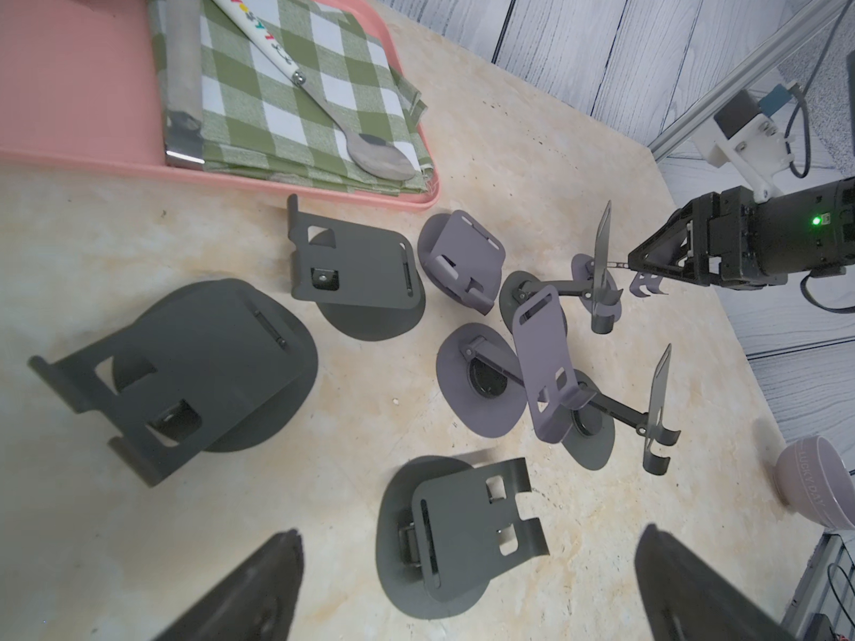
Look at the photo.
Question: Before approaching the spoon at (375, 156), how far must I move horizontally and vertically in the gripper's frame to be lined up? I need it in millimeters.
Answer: 63mm to the left, then 81mm up

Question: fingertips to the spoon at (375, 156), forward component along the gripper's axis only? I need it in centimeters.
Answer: 23.2cm

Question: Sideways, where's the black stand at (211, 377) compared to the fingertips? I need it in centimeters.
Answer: 11.3cm to the left

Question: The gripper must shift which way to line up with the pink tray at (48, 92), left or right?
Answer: Left

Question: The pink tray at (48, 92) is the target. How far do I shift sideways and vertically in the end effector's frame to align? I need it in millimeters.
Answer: 203mm to the left, then 110mm up

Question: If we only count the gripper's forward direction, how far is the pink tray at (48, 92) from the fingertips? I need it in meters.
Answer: 0.148m

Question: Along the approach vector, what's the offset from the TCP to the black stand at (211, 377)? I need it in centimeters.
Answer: 7.6cm

